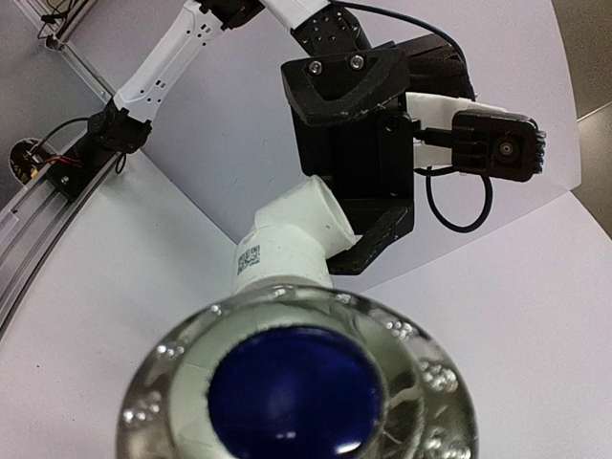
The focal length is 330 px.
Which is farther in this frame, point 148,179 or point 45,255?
point 148,179

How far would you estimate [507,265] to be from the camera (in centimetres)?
78.2

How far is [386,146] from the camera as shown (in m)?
0.18

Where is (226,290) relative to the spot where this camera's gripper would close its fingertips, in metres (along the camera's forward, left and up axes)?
(0.636, 0.168, -0.085)

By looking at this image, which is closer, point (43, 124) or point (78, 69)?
point (43, 124)

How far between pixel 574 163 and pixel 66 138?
48.39 inches

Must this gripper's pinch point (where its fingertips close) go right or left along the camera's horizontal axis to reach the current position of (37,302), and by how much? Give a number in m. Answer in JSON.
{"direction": "left", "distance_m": 0.353}

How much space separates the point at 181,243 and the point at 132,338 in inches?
10.10

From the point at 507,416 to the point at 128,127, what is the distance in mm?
909

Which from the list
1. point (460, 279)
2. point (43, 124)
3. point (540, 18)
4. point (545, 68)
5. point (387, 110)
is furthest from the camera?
point (460, 279)

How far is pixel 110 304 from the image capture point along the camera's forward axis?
449 millimetres

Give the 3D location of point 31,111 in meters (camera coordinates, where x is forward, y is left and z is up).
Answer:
(0.415, 0.465, 0.207)

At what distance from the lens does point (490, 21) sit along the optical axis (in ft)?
1.65

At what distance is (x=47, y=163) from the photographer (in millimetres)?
421

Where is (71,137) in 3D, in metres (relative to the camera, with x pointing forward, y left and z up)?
(0.486, 0.414, 0.170)

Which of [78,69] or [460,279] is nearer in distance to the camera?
[78,69]

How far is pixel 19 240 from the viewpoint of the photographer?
33.8cm

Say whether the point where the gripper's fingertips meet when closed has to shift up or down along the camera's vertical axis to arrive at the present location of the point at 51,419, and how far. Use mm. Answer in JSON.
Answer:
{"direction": "down", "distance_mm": 181}

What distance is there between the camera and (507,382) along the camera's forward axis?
58.9 centimetres

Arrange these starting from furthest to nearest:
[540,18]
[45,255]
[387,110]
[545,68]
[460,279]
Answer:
[460,279] > [545,68] > [540,18] > [45,255] > [387,110]

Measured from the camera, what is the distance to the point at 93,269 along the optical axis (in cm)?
44.9

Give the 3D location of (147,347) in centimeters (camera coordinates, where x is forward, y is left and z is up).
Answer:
(47.5, 24.6, -19.0)

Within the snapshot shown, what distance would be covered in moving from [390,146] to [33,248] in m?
0.46

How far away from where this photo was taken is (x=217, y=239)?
78.9 cm

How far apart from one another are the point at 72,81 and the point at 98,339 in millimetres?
516

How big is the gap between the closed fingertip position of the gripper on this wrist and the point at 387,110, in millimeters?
151

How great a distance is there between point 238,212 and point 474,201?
63.3cm
